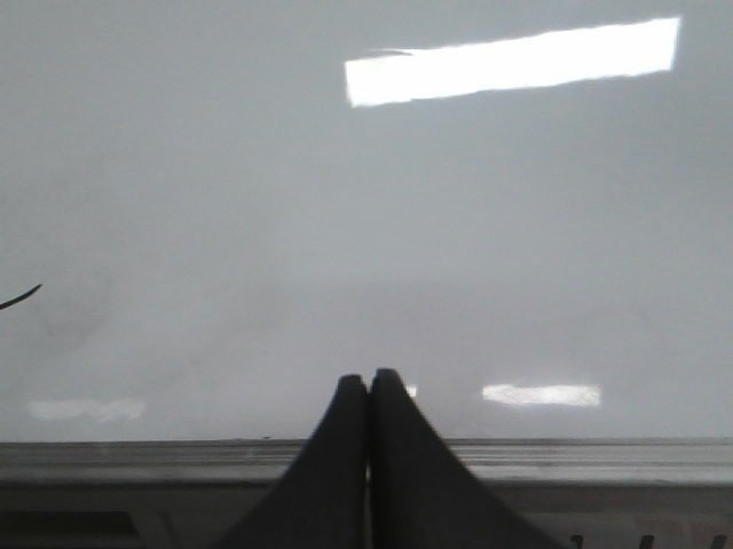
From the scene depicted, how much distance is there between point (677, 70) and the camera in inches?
10.36

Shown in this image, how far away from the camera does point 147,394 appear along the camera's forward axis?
0.923 feet

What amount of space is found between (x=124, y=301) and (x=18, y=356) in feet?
0.209

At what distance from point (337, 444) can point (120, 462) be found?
23.6cm

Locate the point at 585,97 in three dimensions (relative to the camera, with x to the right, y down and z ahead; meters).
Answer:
(0.102, -0.078, 0.268)

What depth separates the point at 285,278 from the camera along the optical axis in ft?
0.914

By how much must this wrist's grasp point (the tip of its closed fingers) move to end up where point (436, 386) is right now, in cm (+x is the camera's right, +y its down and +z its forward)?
(3.0, 2.6, 14.4)

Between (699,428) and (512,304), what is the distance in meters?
0.093

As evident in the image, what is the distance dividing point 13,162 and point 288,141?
155mm

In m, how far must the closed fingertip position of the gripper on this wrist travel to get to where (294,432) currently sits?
0.163

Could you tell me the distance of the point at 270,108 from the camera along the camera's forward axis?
0.292 meters

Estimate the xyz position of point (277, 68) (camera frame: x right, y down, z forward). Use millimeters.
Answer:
(-49, -102, 294)

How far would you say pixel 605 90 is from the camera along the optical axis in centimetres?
26.7

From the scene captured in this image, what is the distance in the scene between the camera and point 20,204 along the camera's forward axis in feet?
1.005

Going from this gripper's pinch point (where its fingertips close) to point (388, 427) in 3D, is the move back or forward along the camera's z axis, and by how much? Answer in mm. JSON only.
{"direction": "back", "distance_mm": 28}

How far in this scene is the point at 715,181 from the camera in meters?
0.254

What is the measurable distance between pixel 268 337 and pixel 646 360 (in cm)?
17.4

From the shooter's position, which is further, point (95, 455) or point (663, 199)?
point (95, 455)

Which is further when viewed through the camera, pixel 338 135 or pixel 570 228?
pixel 338 135

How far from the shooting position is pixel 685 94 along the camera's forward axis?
26.1 cm

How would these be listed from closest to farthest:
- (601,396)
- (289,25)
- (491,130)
(601,396)
(491,130)
(289,25)

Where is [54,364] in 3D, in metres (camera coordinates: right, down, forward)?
(-0.163, 0.052, 0.291)

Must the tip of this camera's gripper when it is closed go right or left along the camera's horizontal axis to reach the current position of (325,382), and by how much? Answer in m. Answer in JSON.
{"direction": "left", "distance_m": 0.022}

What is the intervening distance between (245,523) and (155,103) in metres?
0.281

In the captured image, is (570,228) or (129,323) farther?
(129,323)

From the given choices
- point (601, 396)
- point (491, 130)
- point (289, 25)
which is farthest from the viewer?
point (289, 25)

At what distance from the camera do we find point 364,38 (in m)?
0.289
